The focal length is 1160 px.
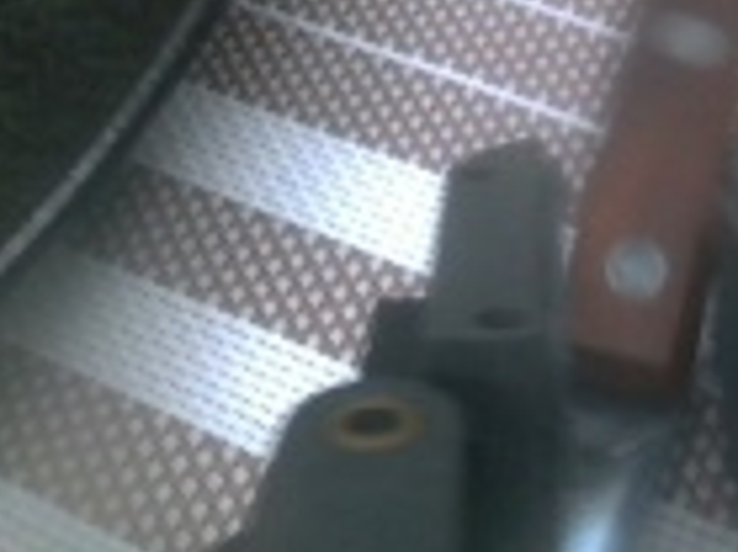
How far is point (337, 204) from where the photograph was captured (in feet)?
0.395

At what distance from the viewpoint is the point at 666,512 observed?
0.087 meters

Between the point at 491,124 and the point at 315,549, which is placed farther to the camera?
the point at 491,124

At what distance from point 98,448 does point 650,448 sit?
0.053 metres

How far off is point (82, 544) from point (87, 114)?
0.038 meters

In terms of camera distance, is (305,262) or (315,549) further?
(305,262)

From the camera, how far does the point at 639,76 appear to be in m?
0.093

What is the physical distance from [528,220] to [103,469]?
0.050 metres

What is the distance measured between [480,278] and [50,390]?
5.4 centimetres

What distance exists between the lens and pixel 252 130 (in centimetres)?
12.6

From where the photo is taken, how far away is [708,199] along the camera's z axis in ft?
0.288

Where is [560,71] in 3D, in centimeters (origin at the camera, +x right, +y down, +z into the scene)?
(2.1, -2.2, 12.4)

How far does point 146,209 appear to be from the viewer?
0.123 meters

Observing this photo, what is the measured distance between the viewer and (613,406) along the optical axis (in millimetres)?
86

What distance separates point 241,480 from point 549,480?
0.042m

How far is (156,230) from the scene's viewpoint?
122 millimetres

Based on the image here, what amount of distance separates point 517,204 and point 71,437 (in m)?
0.051

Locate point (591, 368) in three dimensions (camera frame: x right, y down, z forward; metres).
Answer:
(0.017, 0.007, 0.086)

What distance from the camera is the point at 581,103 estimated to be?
12.1cm

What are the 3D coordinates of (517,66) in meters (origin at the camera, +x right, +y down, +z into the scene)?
(0.017, -0.023, 0.125)
